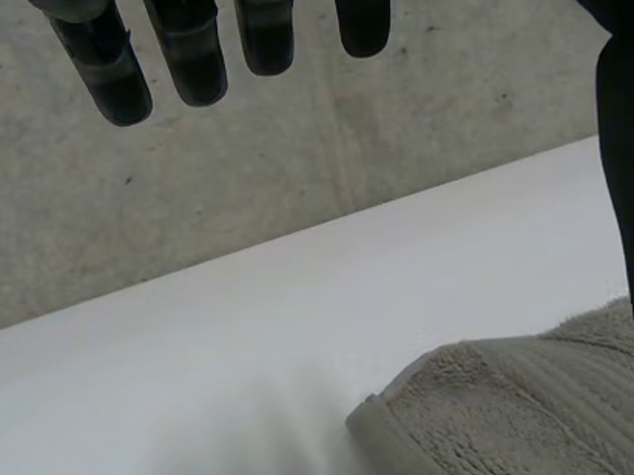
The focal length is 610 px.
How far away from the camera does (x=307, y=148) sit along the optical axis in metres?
0.654

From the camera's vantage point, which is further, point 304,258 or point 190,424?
point 304,258

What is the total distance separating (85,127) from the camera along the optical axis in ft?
1.947

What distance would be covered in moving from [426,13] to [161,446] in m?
0.519

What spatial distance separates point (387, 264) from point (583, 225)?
165 mm

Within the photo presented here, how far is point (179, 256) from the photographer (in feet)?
2.095

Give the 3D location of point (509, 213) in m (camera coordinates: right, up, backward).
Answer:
(0.173, 0.022, -0.531)

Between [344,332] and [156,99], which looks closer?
[344,332]

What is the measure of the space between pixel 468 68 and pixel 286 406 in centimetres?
47.6

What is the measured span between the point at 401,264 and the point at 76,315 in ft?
1.017

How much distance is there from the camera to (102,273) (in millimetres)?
621

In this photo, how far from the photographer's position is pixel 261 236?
0.657m

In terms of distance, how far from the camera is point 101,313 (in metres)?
0.574

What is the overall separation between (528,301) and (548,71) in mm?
418

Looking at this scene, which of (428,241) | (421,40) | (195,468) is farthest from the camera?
(421,40)

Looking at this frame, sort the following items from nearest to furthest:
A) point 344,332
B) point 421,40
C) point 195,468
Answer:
point 195,468
point 344,332
point 421,40

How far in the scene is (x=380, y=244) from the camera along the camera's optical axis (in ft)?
1.819

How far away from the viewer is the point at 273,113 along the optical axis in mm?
637

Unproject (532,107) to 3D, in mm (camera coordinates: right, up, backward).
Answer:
(259, 157, -716)

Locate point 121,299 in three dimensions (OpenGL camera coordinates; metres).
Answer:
(-0.185, -0.061, -0.597)

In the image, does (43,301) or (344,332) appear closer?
(344,332)

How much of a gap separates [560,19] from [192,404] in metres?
0.605

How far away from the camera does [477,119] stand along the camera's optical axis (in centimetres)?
70.0
